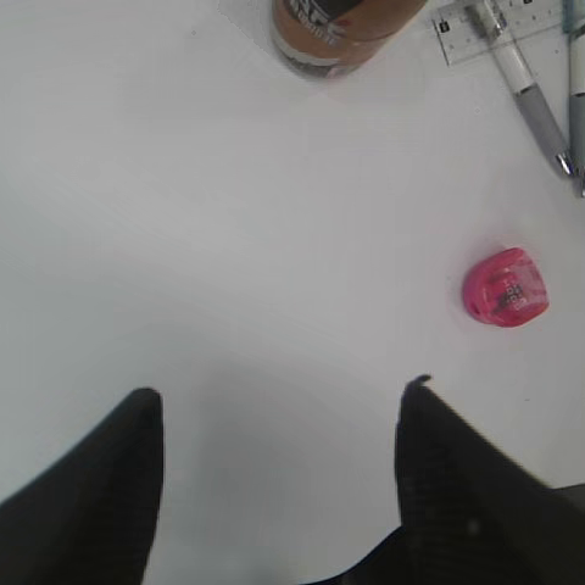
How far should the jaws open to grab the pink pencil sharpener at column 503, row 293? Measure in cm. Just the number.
4.1
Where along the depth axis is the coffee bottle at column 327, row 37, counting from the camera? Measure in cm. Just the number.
25.6
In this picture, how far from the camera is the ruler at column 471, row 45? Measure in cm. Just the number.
32.2
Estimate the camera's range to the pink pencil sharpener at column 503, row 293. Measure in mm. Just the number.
316
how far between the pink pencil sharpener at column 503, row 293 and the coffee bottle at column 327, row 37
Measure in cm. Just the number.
16.0
